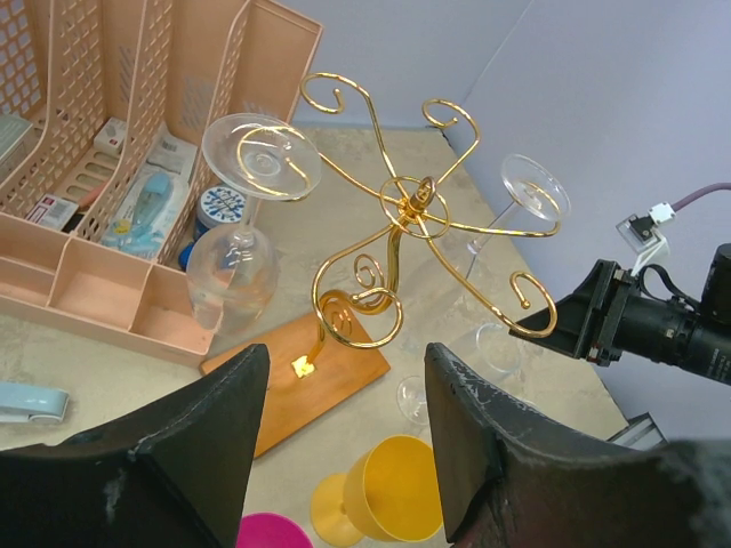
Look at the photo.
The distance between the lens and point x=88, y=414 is 44.3 cm.
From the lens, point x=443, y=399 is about 11.2 cm away.
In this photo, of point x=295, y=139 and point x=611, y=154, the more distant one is point x=611, y=154.
